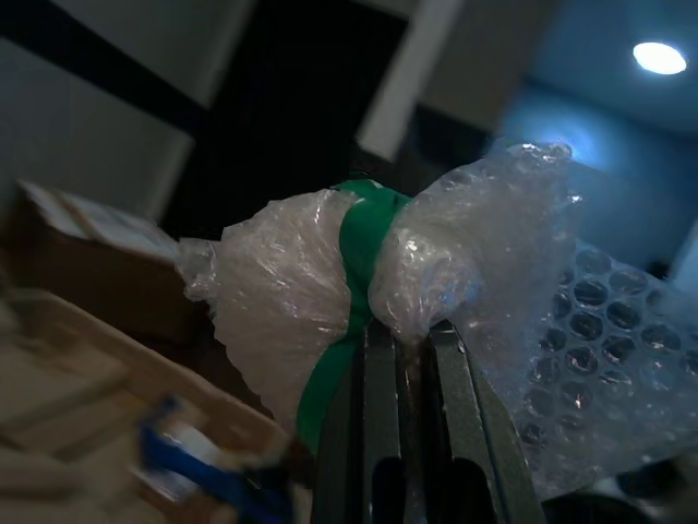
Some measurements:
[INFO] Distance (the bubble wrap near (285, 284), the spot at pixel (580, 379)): 8.2 cm
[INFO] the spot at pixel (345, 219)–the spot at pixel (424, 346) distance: 4.6 cm
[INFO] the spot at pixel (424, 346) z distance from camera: 8.8 cm
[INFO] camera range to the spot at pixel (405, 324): 8.8 cm
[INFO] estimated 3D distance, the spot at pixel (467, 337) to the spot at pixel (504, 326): 1.1 cm
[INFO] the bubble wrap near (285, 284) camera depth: 12.4 cm
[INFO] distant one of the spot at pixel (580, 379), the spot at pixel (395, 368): The spot at pixel (580, 379)
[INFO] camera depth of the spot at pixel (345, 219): 12.0 cm
